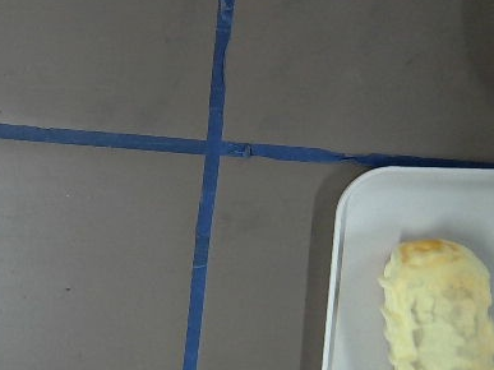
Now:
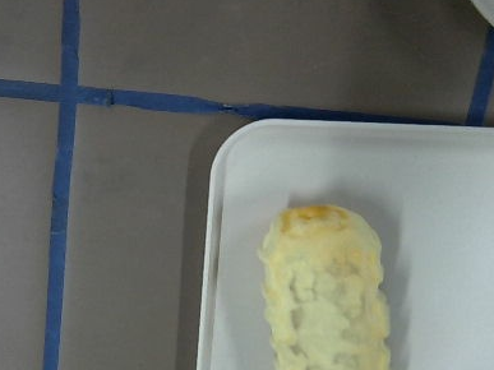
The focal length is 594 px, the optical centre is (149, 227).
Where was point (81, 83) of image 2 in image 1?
[224, 139]
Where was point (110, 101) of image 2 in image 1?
[249, 153]
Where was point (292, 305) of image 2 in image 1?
[414, 326]
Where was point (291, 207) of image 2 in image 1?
[405, 241]
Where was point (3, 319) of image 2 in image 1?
[148, 343]
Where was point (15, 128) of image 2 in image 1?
[167, 177]
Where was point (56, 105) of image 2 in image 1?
[202, 157]
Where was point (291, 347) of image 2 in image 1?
[412, 363]
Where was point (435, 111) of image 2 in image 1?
out of view
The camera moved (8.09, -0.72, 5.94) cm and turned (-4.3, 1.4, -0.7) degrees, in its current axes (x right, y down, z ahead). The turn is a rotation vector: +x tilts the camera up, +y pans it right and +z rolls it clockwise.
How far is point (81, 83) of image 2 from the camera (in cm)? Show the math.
Same point in image 1: (224, 139)
Lens distortion: small
Corrected for the turn = (224, 139) rotated by (4.3, -1.4, 0.7) degrees = (212, 94)
Parallax in x = 212 − 81 = 131 px
Pixels from centre = 212 − 149 = 63 px
Depth = (focal length × move right − pixels from centre × move ahead) ÷ parallax = (594 × 8.09 − 63 × 5.94) ÷ 131 = (4805.46 − 374.22) ÷ 131 = 4431.24 ÷ 131 = 33.8 cm
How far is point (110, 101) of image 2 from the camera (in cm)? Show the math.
Same point in image 1: (249, 153)
Lens distortion: small
Corrected for the turn = (249, 153) rotated by (4.3, -1.4, 0.7) degrees = (236, 109)
Parallax in x = 236 − 110 = 126 px
Pixels from centre = 236 − 149 = 87 px
Depth = (focal length × move right − pixels from centre × move ahead) ÷ parallax = (594 × 8.09 − 87 × 5.94) ÷ 126 = (4805.46 − 516.78) ÷ 126 = 4288.68 ÷ 126 = 34.0 cm
